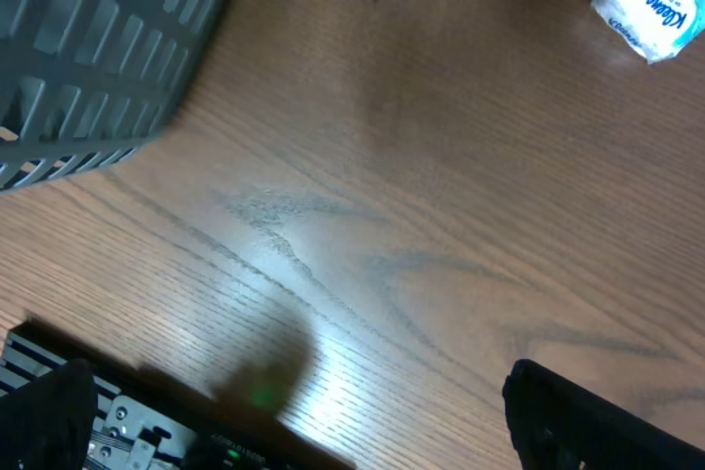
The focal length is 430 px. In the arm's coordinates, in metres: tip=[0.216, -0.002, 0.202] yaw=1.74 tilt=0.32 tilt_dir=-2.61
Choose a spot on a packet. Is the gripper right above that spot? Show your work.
Packet: pixel (659, 25)
Spot straight below the gripper: (329, 237)
Offset right in the image ≈ 0.181 m
Offset up in the image ≈ 0.130 m
Image right, in the arm's axes = (cos(yaw), sin(yaw)) = (cos(1.74), sin(1.74)) = (-0.168, 0.986)
Image up, in the arm's axes = (-sin(yaw), cos(yaw)) = (-0.986, -0.168)
Move = offset right × image right + offset up × image up = 0.181 × (-0.168, 0.986) + 0.130 × (-0.986, -0.168) = (-0.159, 0.157) m
Target = tip + move = (0.216, -0.002) + (-0.159, 0.157) = (0.057, 0.155) m
Distance to move = √((-0.159)² + 0.157²) = 0.223 m
Lined up (within 0.02 m)? 0.223 ≥ 0.02, so no
